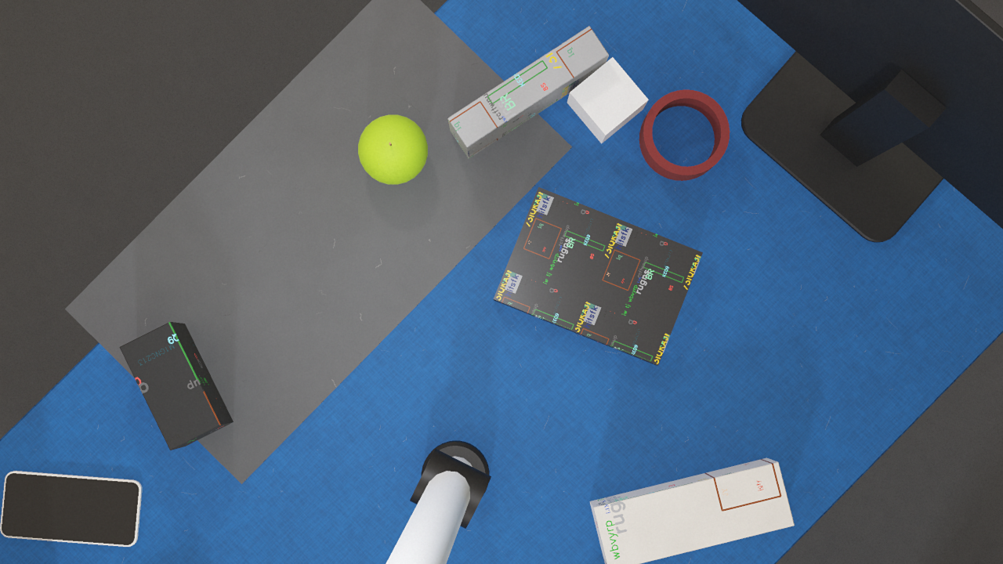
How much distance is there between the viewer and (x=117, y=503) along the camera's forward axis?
1.588 m

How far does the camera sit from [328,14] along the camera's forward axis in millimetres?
2521

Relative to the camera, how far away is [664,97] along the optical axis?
157.4 centimetres

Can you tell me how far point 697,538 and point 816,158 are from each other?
1.462 feet

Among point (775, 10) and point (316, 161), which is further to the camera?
point (316, 161)

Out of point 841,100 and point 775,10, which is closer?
point 775,10

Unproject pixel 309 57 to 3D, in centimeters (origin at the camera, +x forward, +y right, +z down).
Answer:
(251.7, -33.9, -39.6)

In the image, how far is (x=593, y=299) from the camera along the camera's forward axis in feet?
5.183

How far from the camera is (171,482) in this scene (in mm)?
1597

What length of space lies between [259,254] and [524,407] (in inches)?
13.56

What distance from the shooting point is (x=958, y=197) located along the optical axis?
1.618 metres

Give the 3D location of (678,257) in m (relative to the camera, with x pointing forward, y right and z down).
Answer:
(1.583, 0.197, -0.027)

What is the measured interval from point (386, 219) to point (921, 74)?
0.608 meters

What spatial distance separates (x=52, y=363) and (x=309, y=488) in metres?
1.058

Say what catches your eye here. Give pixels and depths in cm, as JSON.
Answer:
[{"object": "phone", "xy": [70, 508], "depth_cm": 158.7}, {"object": "box", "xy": [692, 513], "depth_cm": 152.9}]

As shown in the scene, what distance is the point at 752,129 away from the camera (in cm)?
161.1

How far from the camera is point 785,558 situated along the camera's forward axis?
247.1cm

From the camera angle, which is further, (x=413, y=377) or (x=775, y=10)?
(x=413, y=377)
